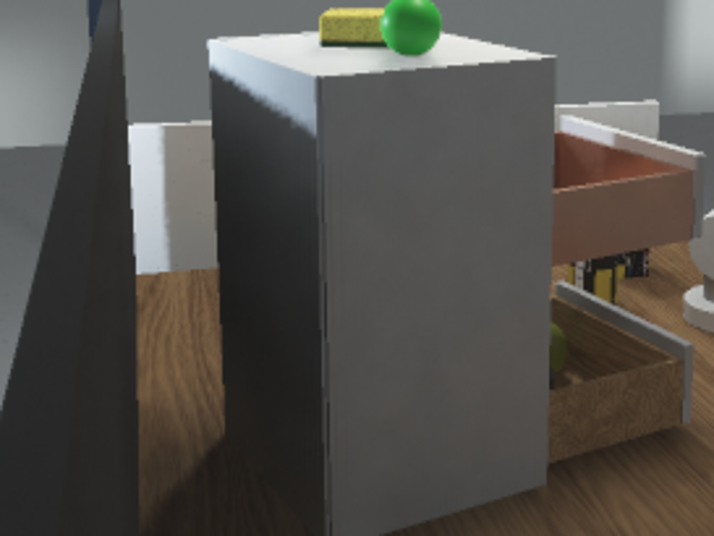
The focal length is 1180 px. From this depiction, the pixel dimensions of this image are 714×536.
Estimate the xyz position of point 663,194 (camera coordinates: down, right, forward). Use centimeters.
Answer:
(-7.4, 31.5, 119.8)

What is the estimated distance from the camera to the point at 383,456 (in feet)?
3.632

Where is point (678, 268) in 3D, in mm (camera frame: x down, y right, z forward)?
(2, 506, 1838)

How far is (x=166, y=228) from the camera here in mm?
1975

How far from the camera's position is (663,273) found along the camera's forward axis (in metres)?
1.816

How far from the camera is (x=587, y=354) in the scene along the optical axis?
142.5 centimetres

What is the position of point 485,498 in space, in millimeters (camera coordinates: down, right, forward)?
(223, 126, 1175)

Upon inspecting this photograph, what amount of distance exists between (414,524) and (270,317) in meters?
0.238

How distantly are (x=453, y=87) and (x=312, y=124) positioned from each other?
13.3 cm

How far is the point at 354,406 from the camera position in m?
1.078

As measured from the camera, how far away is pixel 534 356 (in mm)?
1156

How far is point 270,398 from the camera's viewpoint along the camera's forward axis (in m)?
1.190

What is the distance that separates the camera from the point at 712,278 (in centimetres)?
155.8

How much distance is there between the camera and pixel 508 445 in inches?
46.10
